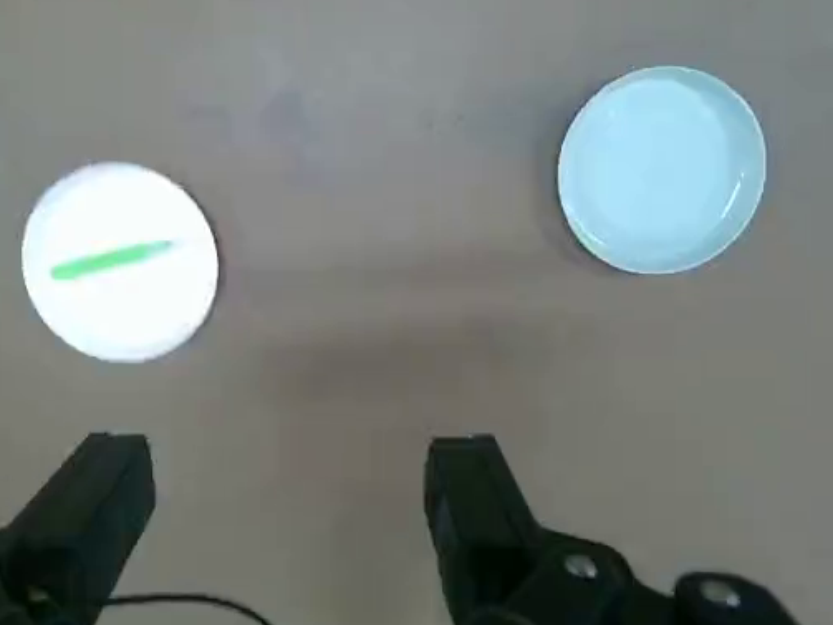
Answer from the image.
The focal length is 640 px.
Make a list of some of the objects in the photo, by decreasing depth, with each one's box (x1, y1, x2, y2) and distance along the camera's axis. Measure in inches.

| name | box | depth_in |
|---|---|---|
| green stick | [51, 240, 174, 280] | 23.7 |
| white round plate | [22, 162, 219, 363] | 23.6 |
| light blue plate | [558, 66, 767, 274] | 22.8 |

